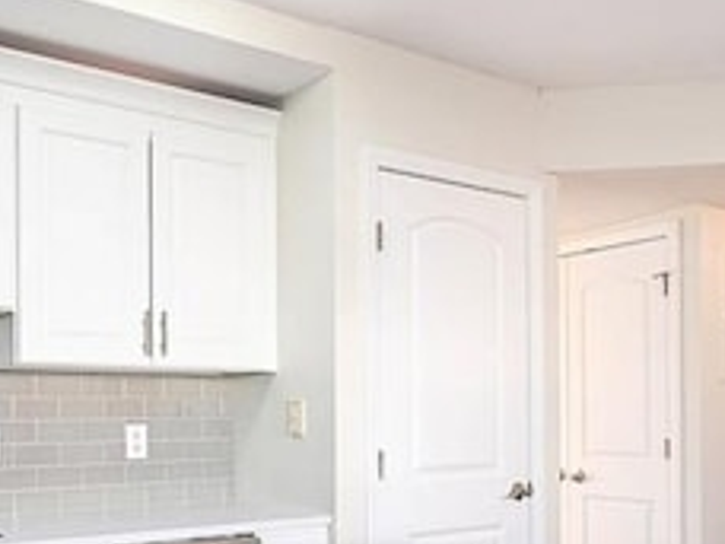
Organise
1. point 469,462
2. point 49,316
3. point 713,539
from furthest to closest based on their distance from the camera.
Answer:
point 713,539 → point 469,462 → point 49,316

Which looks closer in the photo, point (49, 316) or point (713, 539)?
point (49, 316)

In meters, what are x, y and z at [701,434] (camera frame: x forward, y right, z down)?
(4.35, 1.57, 0.76)

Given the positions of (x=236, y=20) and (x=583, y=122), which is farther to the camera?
(x=583, y=122)

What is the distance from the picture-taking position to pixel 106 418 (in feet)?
10.5

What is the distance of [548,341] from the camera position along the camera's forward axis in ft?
12.1

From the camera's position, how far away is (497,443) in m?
3.50

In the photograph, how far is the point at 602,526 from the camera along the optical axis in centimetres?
473

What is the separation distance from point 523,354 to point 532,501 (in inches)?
21.9

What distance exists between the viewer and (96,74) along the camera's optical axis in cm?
301

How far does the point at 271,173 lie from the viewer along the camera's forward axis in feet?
11.2

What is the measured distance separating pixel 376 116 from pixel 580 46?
29.1 inches

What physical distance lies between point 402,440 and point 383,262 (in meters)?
0.61

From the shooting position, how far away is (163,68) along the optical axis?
3.27 m

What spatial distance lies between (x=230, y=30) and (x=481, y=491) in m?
1.78

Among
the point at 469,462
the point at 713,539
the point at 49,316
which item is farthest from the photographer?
the point at 713,539

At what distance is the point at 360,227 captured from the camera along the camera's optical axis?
10.5 feet

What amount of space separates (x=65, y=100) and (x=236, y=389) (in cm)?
116

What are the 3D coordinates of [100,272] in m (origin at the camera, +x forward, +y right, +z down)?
(2.97, -0.79, 0.01)

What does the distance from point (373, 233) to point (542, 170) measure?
923mm

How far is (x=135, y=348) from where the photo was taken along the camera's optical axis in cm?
301

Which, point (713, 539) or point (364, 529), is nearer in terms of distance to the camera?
point (364, 529)

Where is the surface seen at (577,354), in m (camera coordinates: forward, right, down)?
(4.99, 1.13, 0.45)
